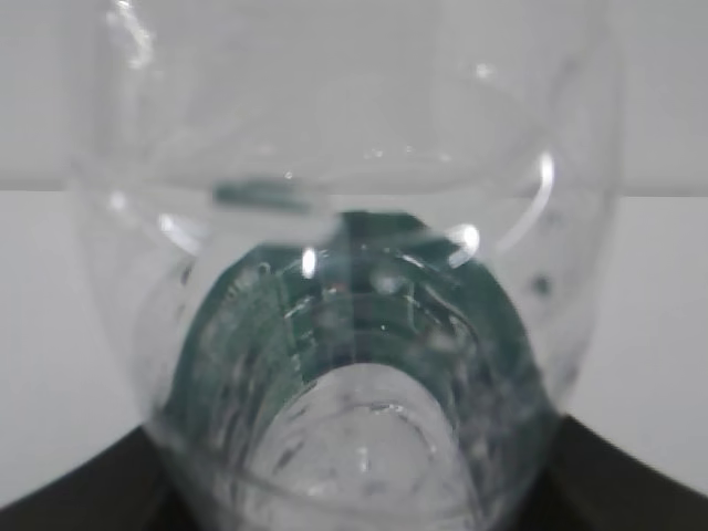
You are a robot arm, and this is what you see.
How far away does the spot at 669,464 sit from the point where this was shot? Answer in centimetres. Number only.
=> 24.1
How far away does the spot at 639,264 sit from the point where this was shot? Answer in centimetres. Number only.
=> 36.3
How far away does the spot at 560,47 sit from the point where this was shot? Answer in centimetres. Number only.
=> 39.9
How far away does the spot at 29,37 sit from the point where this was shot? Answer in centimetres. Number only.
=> 41.3
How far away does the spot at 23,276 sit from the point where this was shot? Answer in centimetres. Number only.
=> 37.1
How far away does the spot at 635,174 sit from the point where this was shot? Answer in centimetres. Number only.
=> 45.8
